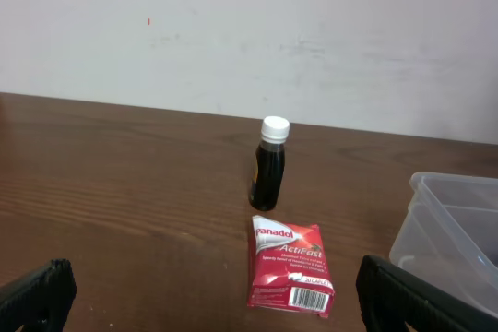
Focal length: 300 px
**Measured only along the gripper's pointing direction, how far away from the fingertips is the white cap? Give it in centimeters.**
24 centimetres forward.

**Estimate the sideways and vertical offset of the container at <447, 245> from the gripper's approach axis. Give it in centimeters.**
Shift 18 centimetres right and 8 centimetres down.

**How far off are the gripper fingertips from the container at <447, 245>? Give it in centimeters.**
It measures 22 centimetres.

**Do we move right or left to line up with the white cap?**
Should be right.

